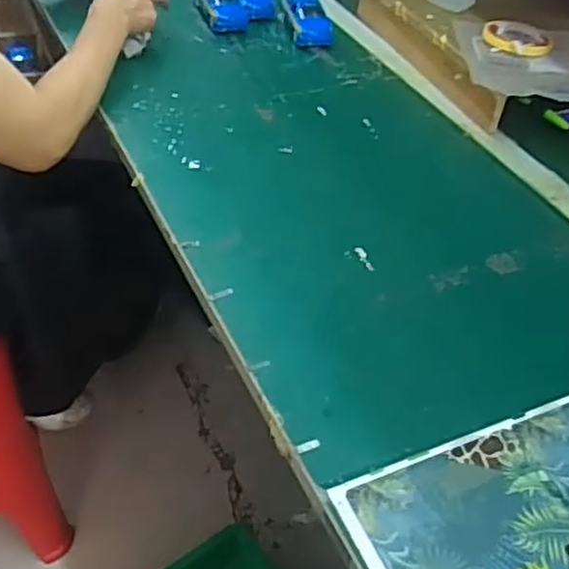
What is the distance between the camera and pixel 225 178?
2.448 ft

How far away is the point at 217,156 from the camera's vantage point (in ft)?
2.526

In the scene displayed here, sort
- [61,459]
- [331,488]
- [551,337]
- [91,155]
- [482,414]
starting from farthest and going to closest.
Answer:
[61,459], [91,155], [551,337], [482,414], [331,488]

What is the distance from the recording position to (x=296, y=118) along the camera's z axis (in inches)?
33.16

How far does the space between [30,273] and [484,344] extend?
598 mm

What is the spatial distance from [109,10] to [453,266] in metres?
0.518

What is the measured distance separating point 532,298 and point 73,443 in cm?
91.9

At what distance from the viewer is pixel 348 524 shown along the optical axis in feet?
1.561

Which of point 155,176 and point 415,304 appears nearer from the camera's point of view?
point 415,304

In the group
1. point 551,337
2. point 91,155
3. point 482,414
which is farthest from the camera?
point 91,155

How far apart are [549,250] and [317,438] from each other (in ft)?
1.090

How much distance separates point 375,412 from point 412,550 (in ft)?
0.371

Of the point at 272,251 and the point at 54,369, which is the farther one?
the point at 54,369

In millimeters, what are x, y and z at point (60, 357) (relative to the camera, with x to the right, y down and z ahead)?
(-339, 111, 1049)

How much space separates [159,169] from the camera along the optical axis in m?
0.743

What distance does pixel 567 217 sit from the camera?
0.756 meters

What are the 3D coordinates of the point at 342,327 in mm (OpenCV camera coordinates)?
(51, 37, 620)

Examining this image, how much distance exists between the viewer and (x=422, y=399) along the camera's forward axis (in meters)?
0.562

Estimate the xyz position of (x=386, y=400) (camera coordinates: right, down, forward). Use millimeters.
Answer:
(81, 92, 560)

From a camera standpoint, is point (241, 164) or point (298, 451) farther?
point (241, 164)

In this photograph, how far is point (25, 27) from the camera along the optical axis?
1246 millimetres

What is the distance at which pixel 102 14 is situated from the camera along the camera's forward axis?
829mm

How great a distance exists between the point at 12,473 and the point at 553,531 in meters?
0.849
